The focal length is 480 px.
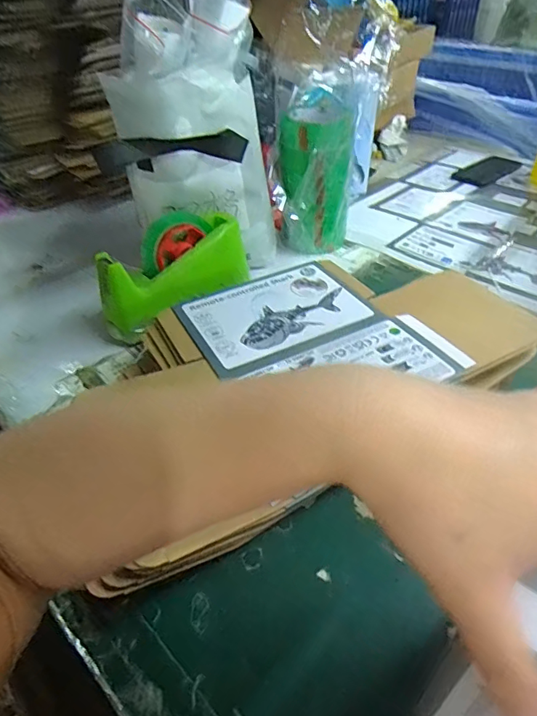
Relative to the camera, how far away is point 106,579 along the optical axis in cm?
30.9

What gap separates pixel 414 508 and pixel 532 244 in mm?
768

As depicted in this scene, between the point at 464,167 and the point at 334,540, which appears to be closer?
the point at 334,540

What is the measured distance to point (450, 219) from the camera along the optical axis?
0.841 meters

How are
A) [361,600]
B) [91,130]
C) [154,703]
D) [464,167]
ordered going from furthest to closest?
[464,167], [91,130], [361,600], [154,703]

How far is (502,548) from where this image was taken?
14.5 cm

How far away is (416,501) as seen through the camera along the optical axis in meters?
0.148

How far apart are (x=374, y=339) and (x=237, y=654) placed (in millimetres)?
303

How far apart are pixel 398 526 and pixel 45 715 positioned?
46.4cm

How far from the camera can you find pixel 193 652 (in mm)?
335

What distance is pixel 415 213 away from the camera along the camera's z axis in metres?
0.871

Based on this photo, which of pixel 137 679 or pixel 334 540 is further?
pixel 334 540

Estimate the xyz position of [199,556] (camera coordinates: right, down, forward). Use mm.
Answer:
(-50, 142, 342)

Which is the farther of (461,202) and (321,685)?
(461,202)

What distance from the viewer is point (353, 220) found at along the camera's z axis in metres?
0.842

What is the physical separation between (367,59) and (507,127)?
2.278 feet

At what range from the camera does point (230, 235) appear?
24.60 inches

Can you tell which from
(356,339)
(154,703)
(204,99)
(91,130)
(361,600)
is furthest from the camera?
(91,130)

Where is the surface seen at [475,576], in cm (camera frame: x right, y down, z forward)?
(6.2, 6.6, 14.5)

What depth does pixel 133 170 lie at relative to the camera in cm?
59.2

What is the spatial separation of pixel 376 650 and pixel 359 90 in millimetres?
601

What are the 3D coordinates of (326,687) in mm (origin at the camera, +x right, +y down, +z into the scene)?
(39, 219, 318)

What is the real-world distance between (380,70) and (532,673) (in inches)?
26.48
